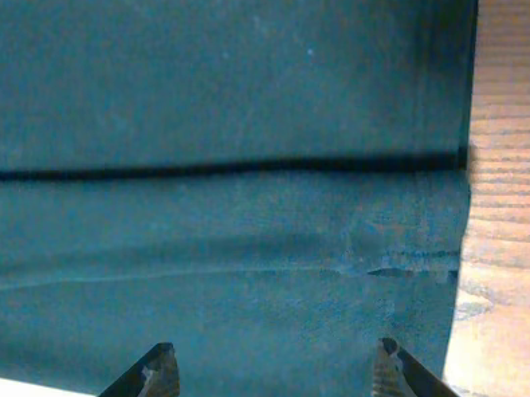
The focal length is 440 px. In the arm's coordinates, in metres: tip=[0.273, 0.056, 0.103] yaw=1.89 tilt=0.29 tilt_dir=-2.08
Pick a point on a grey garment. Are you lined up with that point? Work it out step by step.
Grey garment: at (122, 71)
Spot straight below the gripper: (322, 240)
Gap right in the picture ≈ -0.097 m
Gap up in the picture ≈ 0.077 m
Picture right, in the arm's axes = (cos(yaw), sin(yaw)) = (cos(1.89), sin(1.89)) = (-0.314, 0.949)
Picture up, in the arm's axes = (-sin(yaw), cos(yaw)) = (-0.949, -0.314)
Move = gap right · picture right + gap up · picture up = -0.097 · (-0.314, 0.949) + 0.077 · (-0.949, -0.314) = (-0.043, -0.116) m
Target = tip + move = (0.273, 0.056) + (-0.043, -0.116) = (0.230, -0.060) m
Length of the move = √((-0.043)² + (-0.116)²) = 0.124 m
Lined up (within 0.02 m)? 0.124 ≥ 0.02, so no
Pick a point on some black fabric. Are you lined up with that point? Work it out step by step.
Black fabric: at (156, 152)
Spot straight below the gripper: (322, 240)
Gap right in the picture ≈ -0.082 m
Gap up in the picture ≈ 0.040 m
Picture right, in the arm's axes = (cos(yaw), sin(yaw)) = (cos(1.89), sin(1.89)) = (-0.314, 0.949)
Picture up, in the arm's axes = (-sin(yaw), cos(yaw)) = (-0.949, -0.314)
Move = gap right · picture right + gap up · picture up = -0.082 · (-0.314, 0.949) + 0.040 · (-0.949, -0.314) = (-0.012, -0.090) m
Target = tip + move = (0.273, 0.056) + (-0.012, -0.090) = (0.261, -0.034) m
Length of the move = √((-0.012)² + (-0.090)²) = 0.091 m
Lined up (within 0.02 m)? 0.091 ≥ 0.02, so no
